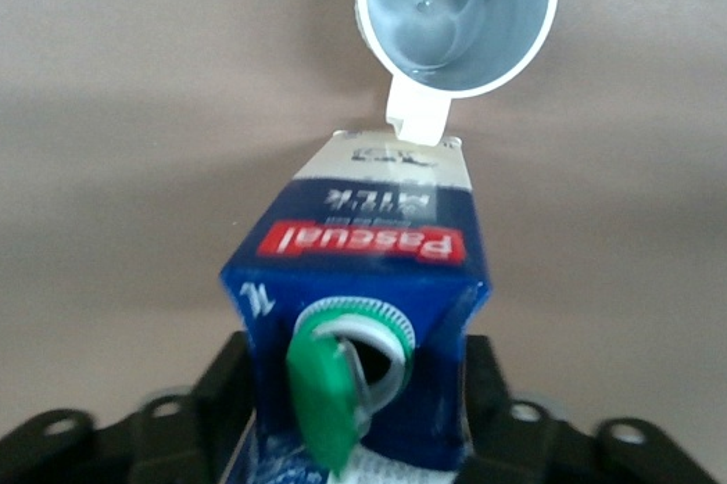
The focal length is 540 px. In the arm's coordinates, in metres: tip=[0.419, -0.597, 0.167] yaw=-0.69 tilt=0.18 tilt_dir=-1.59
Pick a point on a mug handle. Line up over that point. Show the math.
Mug handle: pixel (418, 107)
Spot straight below the gripper: (360, 378)
Offset right in the picture ≈ 0.032 m
Offset up in the picture ≈ 0.073 m
Picture right, in the arm's axes = (cos(yaw), sin(yaw)) = (cos(-0.69), sin(-0.69)) = (0.771, -0.637)
Picture up, in the arm's axes = (-sin(yaw), cos(yaw)) = (0.637, 0.771)
Move = offset right × picture right + offset up × picture up = 0.032 × (0.771, -0.637) + 0.073 × (0.637, 0.771) = (0.071, 0.036) m
Goal = tip + move = (0.419, -0.597) + (0.071, 0.036) = (0.490, -0.561) m
Distance to move = √(0.071² + 0.036²) = 0.080 m
Already lined up (within 0.02 m)? 0.080 ≥ 0.02, so no
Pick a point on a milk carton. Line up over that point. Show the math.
Milk carton: pixel (361, 293)
Spot straight below the gripper: (360, 378)
Offset right in the picture ≈ -0.001 m
Offset up in the picture ≈ 0.043 m
Picture right, in the arm's axes = (cos(yaw), sin(yaw)) = (cos(-0.69), sin(-0.69)) = (0.771, -0.637)
Picture up, in the arm's axes = (-sin(yaw), cos(yaw)) = (0.637, 0.771)
Move = offset right × picture right + offset up × picture up = -0.001 × (0.771, -0.637) + 0.043 × (0.637, 0.771) = (0.027, 0.034) m
Goal = tip + move = (0.419, -0.597) + (0.027, 0.034) = (0.446, -0.563) m
Distance to move = √(0.027² + 0.034²) = 0.043 m
Already lined up (within 0.02 m)? 0.043 ≥ 0.02, so no
